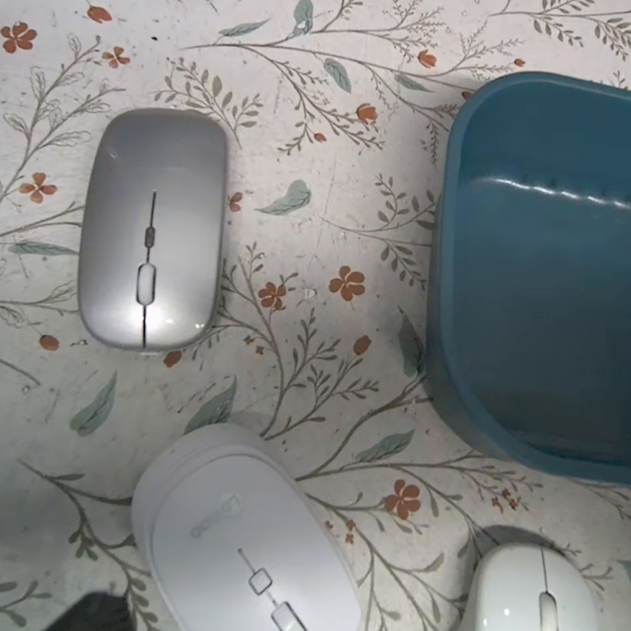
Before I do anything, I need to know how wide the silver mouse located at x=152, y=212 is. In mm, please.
55
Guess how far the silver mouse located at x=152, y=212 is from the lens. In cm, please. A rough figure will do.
24
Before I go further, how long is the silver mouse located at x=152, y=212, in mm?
104
